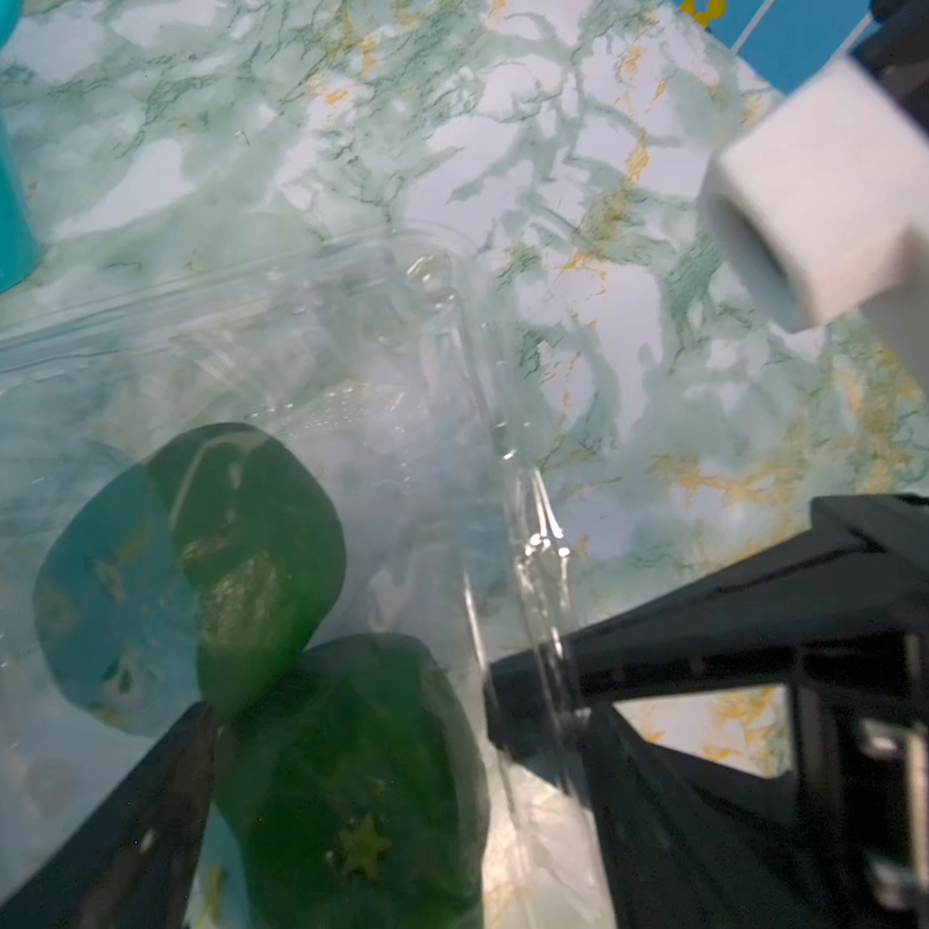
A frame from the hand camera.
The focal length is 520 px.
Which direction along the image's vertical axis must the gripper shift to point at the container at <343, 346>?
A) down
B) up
B)
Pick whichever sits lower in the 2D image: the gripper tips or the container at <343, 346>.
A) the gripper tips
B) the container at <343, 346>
A)
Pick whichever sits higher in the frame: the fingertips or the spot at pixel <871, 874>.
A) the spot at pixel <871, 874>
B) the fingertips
B)
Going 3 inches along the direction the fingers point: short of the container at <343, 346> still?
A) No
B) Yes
B)
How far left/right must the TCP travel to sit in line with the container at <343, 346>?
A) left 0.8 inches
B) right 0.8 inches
A)
